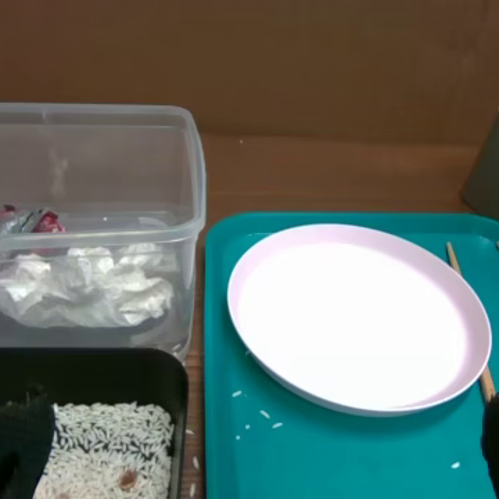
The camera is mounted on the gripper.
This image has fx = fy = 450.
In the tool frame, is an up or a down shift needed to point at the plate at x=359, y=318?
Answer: down
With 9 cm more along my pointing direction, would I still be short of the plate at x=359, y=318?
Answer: yes
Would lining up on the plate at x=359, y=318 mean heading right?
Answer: yes
